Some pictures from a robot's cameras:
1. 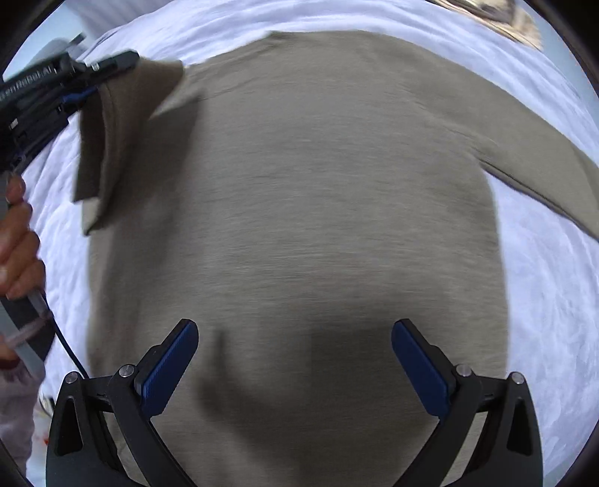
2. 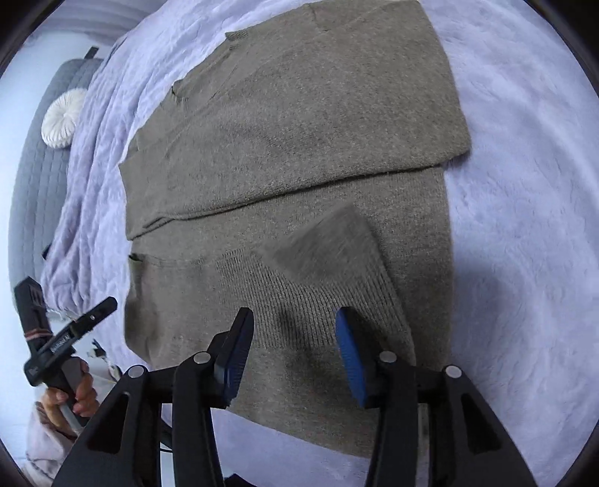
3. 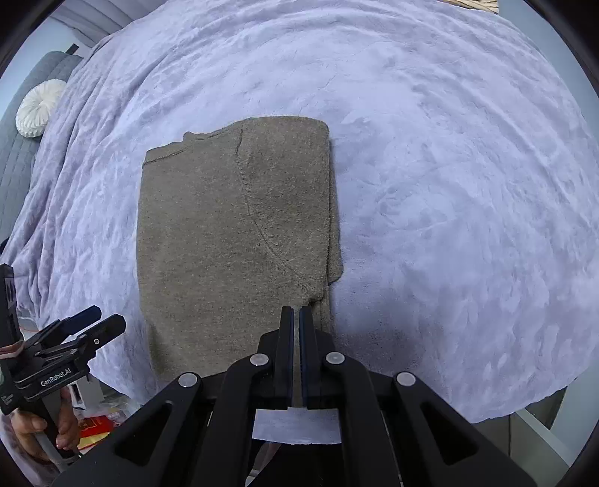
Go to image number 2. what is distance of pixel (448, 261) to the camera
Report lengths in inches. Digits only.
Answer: 4.2
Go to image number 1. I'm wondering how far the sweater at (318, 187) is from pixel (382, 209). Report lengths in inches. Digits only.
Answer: 1.6
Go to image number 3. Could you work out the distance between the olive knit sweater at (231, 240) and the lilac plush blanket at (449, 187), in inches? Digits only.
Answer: 8.0
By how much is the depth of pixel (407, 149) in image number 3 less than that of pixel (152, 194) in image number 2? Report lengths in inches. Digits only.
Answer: 2.8
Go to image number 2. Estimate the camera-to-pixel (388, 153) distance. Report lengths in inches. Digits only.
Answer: 4.8
